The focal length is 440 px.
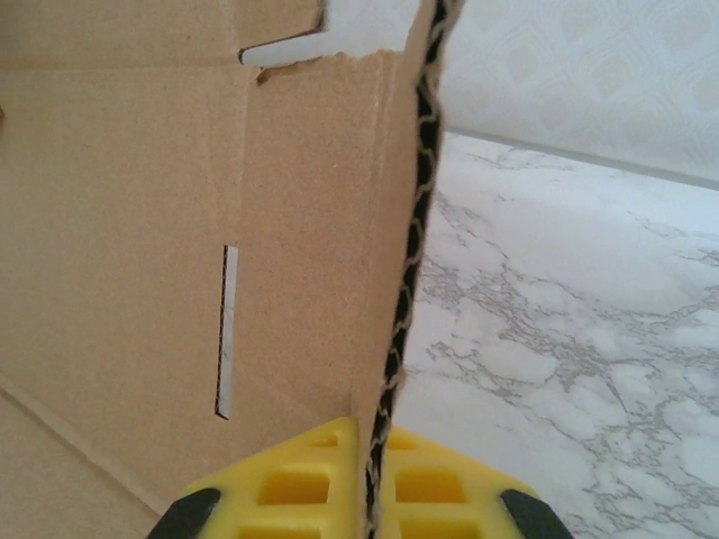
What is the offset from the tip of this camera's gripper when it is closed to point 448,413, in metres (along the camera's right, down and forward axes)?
(0.044, 0.035, 0.129)

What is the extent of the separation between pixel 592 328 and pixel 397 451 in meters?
0.209

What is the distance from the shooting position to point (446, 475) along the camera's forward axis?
70 millimetres

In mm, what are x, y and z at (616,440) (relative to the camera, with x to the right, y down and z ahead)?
(121, 79, 206)

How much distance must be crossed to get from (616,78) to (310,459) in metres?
0.353

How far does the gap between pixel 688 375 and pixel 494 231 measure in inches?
5.25

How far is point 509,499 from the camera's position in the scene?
0.200 feet

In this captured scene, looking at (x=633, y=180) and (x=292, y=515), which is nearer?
(x=292, y=515)

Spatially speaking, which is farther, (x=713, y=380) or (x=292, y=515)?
(x=713, y=380)

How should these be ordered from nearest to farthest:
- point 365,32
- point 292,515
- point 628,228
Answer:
point 292,515 < point 628,228 < point 365,32

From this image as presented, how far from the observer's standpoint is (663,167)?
343 millimetres

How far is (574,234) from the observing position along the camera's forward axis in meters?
0.290

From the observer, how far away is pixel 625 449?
0.666 ft

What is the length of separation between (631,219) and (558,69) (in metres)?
0.126

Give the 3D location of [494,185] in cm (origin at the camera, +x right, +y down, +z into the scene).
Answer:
(10.0, -6.5, 32.7)

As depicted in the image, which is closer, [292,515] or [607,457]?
[292,515]

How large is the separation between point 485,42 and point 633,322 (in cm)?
23.3

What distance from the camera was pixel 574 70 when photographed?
0.323 m

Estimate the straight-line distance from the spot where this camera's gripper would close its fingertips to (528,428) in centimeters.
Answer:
15.1

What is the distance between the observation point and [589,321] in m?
0.248

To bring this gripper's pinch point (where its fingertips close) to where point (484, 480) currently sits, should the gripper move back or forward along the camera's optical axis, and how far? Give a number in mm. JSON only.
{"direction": "back", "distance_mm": 27}

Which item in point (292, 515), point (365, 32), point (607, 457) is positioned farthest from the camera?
point (365, 32)

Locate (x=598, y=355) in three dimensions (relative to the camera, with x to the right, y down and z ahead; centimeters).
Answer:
(12.7, 4.4, 23.4)

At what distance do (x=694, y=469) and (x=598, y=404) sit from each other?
0.145 feet

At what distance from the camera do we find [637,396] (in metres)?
0.218

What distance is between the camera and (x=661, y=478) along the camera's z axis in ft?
0.637

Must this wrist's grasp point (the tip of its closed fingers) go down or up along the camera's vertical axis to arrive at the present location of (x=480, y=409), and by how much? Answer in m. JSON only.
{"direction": "down", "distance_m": 0.032}
